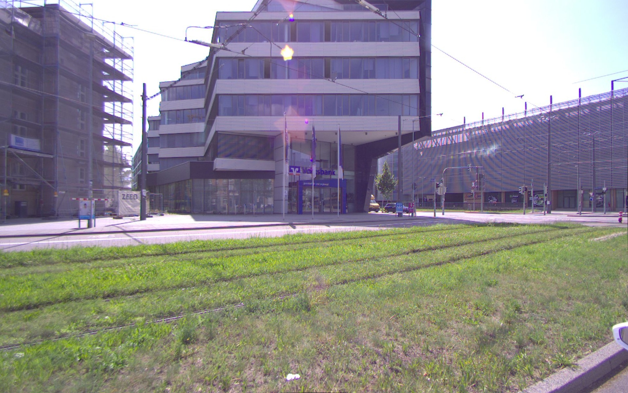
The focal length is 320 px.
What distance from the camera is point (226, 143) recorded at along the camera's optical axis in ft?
110

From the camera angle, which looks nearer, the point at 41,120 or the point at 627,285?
the point at 627,285

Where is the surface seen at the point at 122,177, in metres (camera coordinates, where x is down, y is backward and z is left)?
(-1.88, -30.11, 18.09)

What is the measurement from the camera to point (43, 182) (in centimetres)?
2264

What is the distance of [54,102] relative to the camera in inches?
890

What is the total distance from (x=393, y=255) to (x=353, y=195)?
33.4 metres

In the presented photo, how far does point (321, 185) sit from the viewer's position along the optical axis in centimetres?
3862

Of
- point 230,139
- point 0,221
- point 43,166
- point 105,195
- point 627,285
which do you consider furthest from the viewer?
point 230,139

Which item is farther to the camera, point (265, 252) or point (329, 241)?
point (329, 241)

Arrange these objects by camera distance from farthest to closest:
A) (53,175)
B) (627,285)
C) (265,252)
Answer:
(53,175) → (265,252) → (627,285)

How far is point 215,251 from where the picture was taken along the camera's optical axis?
8.62 meters

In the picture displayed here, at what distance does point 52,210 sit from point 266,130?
1899 centimetres

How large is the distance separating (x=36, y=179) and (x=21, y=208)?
2068 millimetres

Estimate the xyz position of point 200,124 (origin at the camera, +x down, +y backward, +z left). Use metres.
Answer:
(-11.16, -50.46, 18.10)

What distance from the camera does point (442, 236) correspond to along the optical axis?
11.6m

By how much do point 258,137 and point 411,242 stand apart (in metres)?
27.7

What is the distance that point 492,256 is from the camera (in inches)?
304

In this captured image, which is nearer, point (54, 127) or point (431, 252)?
point (431, 252)

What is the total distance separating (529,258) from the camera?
7460mm

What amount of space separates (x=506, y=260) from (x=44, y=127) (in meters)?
30.5

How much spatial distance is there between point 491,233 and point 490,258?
6781mm

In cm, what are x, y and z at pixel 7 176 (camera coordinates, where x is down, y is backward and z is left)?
(-137, -2066, 1986)

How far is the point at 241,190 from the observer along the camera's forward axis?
119 ft
